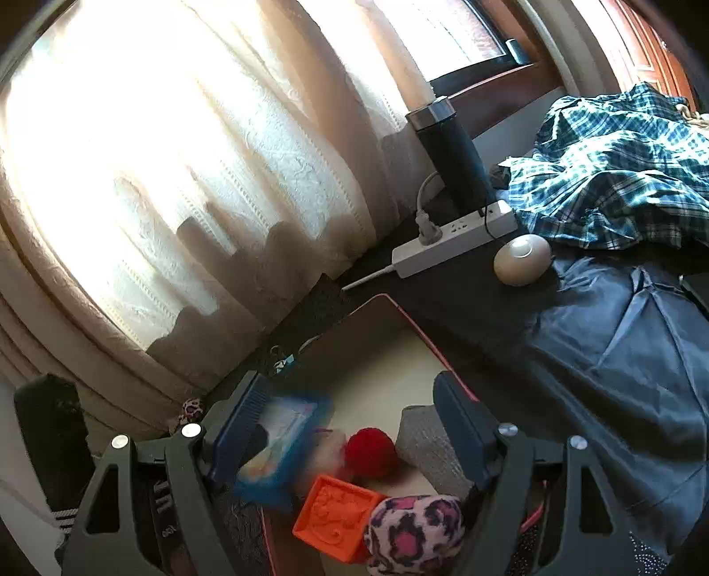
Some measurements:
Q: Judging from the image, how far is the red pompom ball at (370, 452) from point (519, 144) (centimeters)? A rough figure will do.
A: It comes to 81 centimeters.
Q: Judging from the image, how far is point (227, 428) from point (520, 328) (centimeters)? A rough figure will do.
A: It comes to 24 centimeters.
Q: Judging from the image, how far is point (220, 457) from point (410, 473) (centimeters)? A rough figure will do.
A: It comes to 16 centimeters.
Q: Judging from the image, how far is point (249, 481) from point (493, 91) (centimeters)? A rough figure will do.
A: It comes to 91 centimeters.
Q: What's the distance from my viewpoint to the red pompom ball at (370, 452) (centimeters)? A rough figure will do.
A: Somewhere near 18 centimeters.
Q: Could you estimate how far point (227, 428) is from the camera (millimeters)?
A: I'd estimate 76 millimeters.
